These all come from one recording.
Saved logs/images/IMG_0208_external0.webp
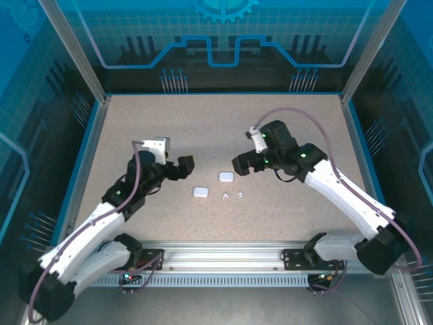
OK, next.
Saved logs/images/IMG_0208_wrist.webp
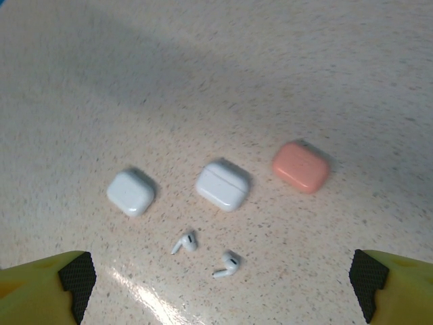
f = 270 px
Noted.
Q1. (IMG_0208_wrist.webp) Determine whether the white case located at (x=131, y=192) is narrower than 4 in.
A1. yes

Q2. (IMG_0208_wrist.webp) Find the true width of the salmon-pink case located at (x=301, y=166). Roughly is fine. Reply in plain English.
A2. Approximately 2 in.

